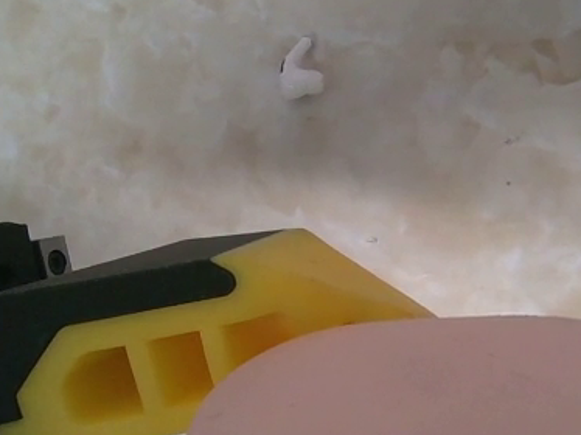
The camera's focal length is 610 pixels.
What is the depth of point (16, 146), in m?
0.400
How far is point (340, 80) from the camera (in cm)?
31.3
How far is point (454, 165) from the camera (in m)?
0.293
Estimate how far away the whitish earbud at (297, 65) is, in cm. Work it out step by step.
Physical size ≈ 2.6 cm
Endpoints: (293, 46), (305, 94)
Apparent size = √((305 − 293)² + (94 − 46)²) = 49 px
Depth = focal length × physical size ÷ apparent size = 610 × 2.6 ÷ 49 = 32.4 cm
